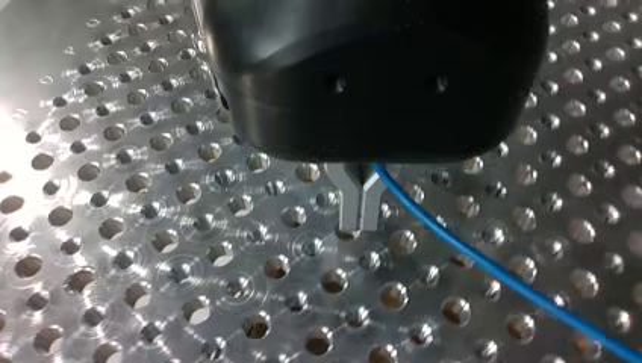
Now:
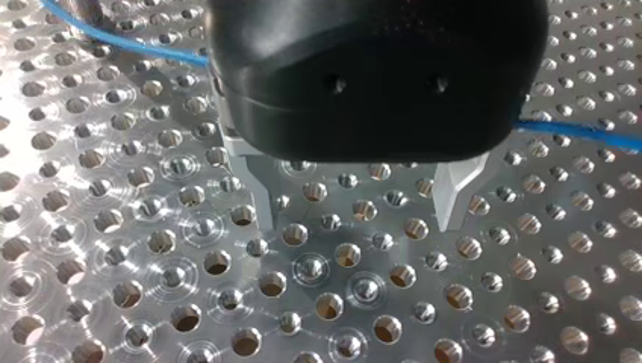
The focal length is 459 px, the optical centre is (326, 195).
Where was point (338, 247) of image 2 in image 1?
[511, 213]
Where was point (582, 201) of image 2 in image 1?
out of view
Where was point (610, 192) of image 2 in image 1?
out of view
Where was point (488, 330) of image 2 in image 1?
out of view
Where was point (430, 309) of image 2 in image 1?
[617, 259]
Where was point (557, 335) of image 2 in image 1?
out of view
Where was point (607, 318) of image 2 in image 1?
out of view
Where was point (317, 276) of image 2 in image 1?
[500, 242]
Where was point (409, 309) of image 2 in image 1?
[598, 262]
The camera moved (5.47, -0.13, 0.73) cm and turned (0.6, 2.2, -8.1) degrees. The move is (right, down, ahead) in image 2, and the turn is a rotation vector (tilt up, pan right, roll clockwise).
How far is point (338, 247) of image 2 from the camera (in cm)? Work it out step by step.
Match in image 1: (511, 213)
Lens distortion: small
With the camera's turn undone = (511, 213) rotated by (-0.6, -2.2, 8.1) degrees = (486, 242)
Parallax in x = 486 - 338 = 148 px
Pixels from centre = 486 - 326 = 160 px
Depth = (focal length * move right - pixels from centre * move ahead) / parallax = (459 * 5.47 - 160 * 0.73) / 148 = (2510.73 - 116.8) / 148 = 2393.93 / 148 = 16.2 cm
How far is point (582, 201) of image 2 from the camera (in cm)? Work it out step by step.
Match in image 1: out of view, so can't triangulate
Depth by eye ~ 18.9 cm
